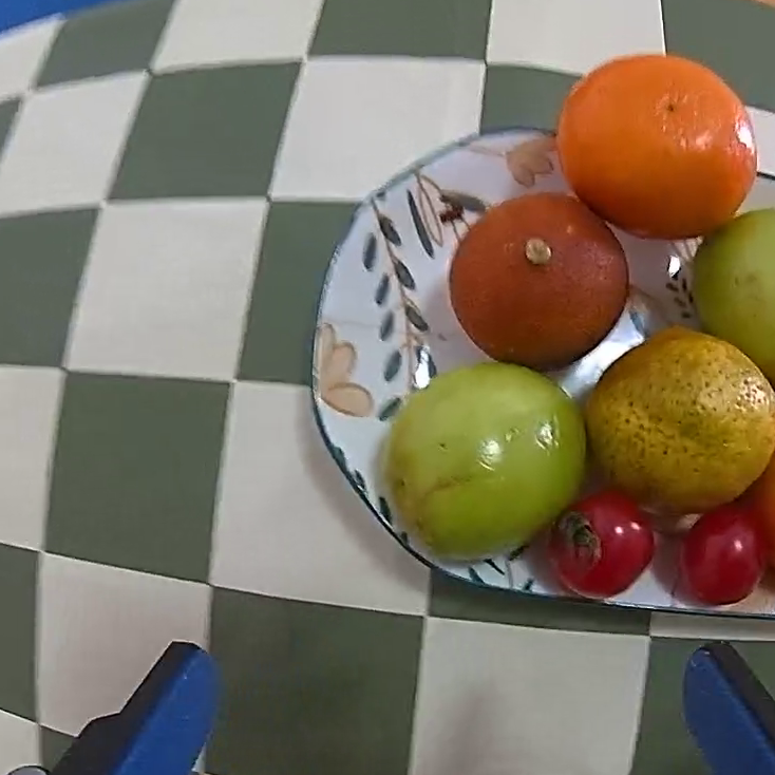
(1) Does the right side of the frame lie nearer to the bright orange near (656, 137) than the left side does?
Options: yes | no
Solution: yes
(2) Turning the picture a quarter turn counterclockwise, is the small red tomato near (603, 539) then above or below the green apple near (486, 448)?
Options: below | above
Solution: above
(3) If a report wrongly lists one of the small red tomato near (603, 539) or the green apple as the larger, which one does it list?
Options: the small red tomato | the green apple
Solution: the small red tomato
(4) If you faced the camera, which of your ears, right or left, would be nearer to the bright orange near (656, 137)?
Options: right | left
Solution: left
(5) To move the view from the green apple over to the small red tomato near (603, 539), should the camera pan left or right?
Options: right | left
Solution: right
